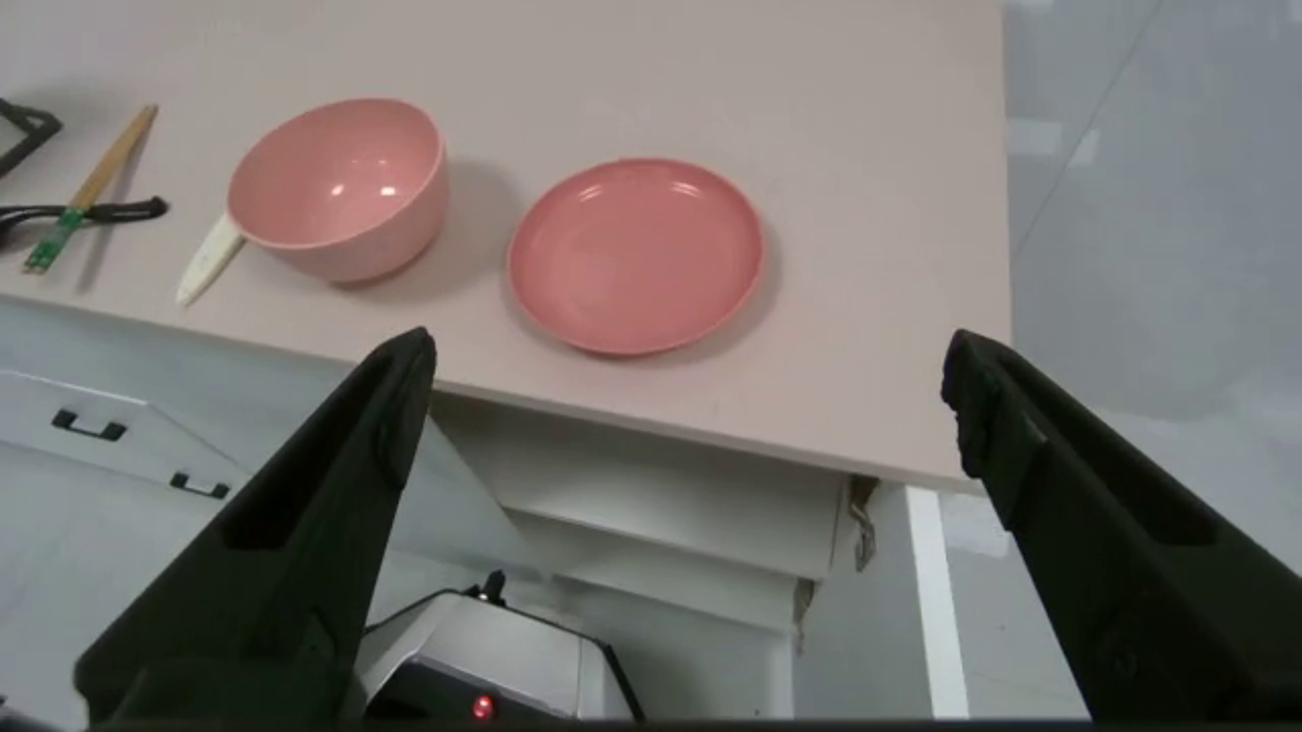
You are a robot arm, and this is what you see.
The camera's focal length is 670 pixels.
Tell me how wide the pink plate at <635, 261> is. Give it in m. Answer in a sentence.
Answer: The breadth of the pink plate at <635, 261> is about 0.169 meters.
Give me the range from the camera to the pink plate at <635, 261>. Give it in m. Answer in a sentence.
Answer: From where the picture was taken, the pink plate at <635, 261> is about 0.461 meters away.
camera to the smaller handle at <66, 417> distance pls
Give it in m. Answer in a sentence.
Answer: Seen from the camera, the smaller handle at <66, 417> lies at a depth of 0.891 meters.
